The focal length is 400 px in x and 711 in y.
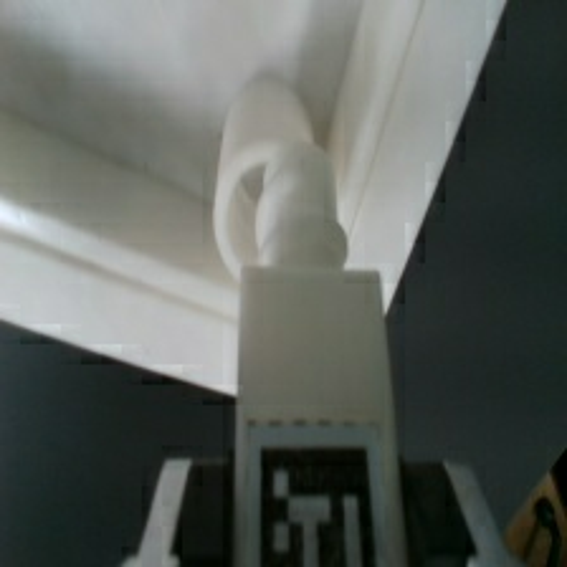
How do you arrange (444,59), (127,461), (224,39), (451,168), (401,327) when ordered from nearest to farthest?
(444,59) → (224,39) → (451,168) → (401,327) → (127,461)

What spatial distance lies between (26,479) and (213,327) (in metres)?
0.139

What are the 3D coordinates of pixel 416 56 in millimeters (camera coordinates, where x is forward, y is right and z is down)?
(108, 35, -34)

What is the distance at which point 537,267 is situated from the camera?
0.567 feet

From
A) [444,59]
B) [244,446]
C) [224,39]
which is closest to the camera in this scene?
[244,446]

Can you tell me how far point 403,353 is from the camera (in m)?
0.189

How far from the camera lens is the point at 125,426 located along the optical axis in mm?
199

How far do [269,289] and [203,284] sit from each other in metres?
0.066

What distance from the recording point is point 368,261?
13.3 centimetres

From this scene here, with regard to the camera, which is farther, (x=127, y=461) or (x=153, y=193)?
(x=127, y=461)

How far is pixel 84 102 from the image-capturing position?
13.5 cm

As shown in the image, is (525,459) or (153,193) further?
(525,459)

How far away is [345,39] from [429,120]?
3.3cm

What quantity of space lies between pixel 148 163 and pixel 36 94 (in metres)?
0.037

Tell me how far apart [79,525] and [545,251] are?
0.817ft

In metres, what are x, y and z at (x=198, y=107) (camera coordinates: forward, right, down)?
(0.137, -0.031, -0.033)

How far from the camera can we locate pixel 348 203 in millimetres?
125

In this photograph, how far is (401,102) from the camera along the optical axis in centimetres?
11.3

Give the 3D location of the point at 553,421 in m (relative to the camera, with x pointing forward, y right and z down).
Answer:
(0.212, 0.141, 0.042)

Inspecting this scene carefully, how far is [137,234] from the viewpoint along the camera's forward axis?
138mm

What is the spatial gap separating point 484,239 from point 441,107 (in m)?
0.068

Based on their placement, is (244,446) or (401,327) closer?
(244,446)

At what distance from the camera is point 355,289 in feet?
0.263
